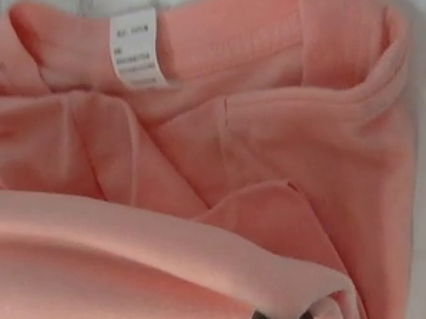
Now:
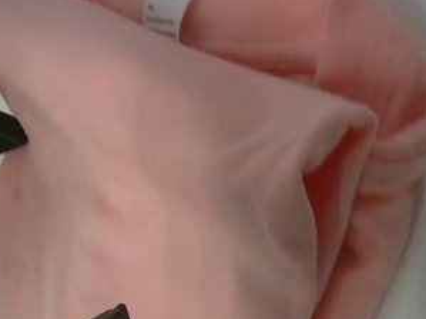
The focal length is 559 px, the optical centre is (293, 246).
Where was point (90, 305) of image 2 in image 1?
hidden
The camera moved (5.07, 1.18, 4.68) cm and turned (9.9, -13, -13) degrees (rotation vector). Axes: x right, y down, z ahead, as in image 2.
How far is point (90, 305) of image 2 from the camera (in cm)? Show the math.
Same point in image 1: hidden, so can't triangulate
Depth by eye ≈ 23.6 cm
